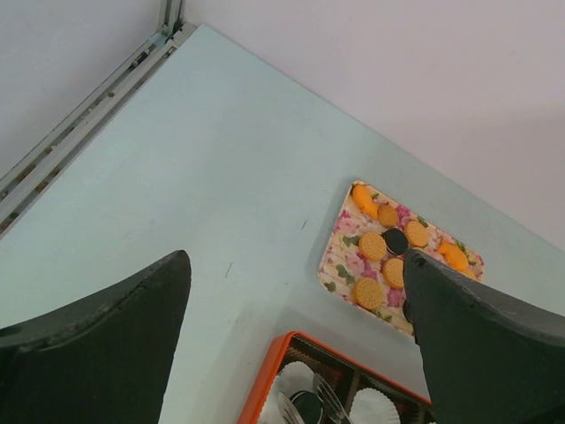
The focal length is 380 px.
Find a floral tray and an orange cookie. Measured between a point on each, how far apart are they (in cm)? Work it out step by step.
Floral tray: pixel (343, 267), depth ≈ 58.4 cm
Orange cookie: pixel (367, 289), depth ≈ 57.3 cm
Offset across the image ≈ 4.7 cm
Depth offset = 58.4 − 57.3 = 1.1 cm
Straight-line distance = √(offset across the image² + depth offset²) = √(4.7² + 1.1²) = 4.8 cm
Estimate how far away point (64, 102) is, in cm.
53.6
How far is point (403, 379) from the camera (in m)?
0.550
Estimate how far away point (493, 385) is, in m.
0.080
